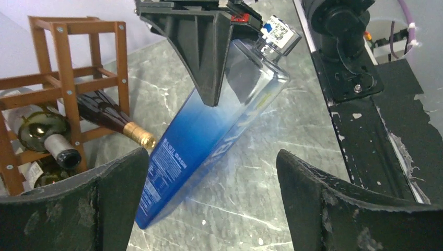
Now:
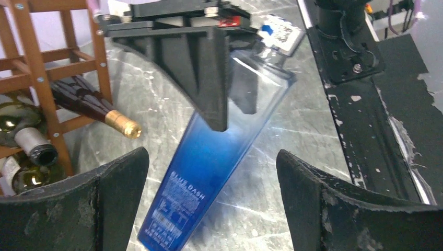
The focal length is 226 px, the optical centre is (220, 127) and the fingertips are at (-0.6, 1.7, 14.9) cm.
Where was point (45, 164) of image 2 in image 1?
[68, 168]
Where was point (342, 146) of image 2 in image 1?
[345, 159]
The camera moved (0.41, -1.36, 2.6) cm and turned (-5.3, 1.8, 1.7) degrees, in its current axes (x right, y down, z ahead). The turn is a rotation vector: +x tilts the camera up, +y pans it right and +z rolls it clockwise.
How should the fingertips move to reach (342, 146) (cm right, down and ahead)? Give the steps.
In image 1: (345, 159)
Lens distortion: small, but there's too little parallax to triangulate reliably
Depth ~ 29.8 cm
Right of the camera = (x - centre x) * depth / focal length = (342 - 220) * 29.8 / 226 = 16.1 cm
Down from the camera = (y - centre y) * depth / focal length = (146 - 127) * 29.8 / 226 = 2.5 cm
Offset = (right, down, depth) - fingertips = (16.1, 2.5, 29.8) - (-0.6, 1.7, 14.9) = (16.7, 0.8, 14.9) cm
Between the fingers? no
